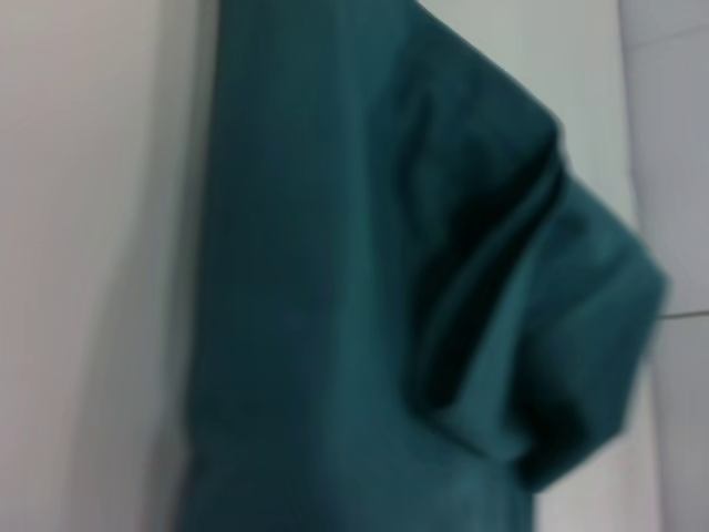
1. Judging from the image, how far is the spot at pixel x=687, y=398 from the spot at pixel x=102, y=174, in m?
Around 0.809 meters, point to point.
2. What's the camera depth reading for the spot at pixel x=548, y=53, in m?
I'd say 0.608 meters.
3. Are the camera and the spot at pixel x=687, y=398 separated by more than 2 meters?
No
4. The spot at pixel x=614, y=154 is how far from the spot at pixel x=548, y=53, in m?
About 0.280 meters, straight-line.
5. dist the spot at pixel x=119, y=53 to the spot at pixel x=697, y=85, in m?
Around 0.882 meters.
